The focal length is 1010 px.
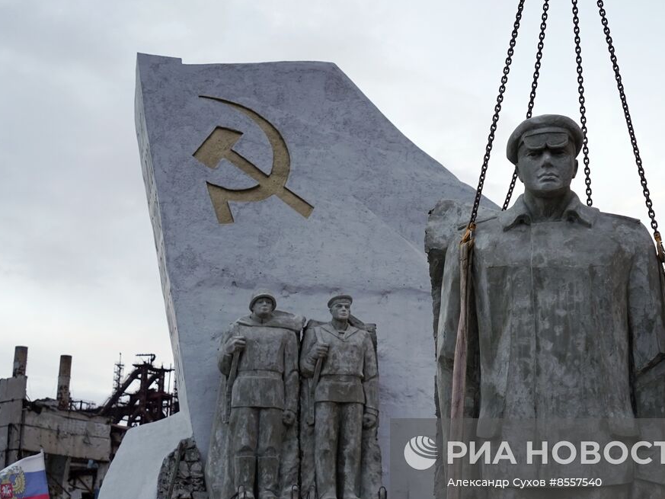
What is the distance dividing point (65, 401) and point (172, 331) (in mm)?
22873

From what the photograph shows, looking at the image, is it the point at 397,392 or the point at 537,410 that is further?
the point at 397,392

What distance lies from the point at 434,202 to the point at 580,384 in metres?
6.55

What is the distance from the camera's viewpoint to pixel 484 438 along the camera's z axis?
336cm

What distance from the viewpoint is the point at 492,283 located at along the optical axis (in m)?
3.51

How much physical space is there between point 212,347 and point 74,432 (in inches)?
627

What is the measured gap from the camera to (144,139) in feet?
32.7

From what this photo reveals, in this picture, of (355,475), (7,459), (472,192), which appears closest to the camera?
(355,475)

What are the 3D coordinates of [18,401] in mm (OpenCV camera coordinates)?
(-6769, 3293, 22301)

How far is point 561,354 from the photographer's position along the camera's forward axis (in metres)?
3.31

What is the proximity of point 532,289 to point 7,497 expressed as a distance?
8.01 metres

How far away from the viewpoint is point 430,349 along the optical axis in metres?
8.98

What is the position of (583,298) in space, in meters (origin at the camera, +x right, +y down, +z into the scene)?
(0.85, 0.17, 3.38)

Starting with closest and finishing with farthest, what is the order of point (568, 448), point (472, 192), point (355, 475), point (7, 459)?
point (568, 448) < point (355, 475) < point (472, 192) < point (7, 459)

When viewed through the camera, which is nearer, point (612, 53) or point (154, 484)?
point (612, 53)

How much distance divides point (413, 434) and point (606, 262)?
5311 mm

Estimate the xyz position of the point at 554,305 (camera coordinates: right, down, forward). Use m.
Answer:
(0.75, 0.19, 3.38)

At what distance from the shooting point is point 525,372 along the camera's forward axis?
3.33 m

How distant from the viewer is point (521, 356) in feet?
11.0

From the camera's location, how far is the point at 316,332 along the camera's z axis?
319 inches

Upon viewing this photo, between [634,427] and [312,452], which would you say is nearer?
[634,427]

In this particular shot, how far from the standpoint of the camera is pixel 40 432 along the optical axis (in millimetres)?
22644

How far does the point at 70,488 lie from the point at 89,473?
1.05 metres
